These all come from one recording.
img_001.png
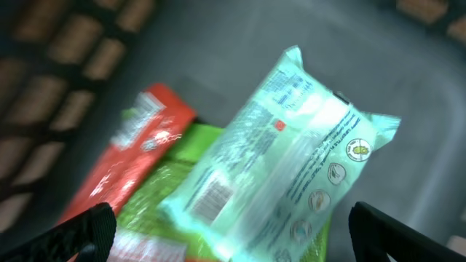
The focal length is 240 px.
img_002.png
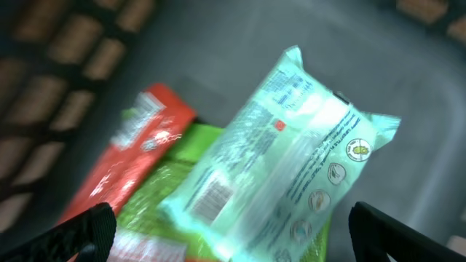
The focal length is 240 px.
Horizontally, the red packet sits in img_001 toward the left.
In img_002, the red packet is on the left.
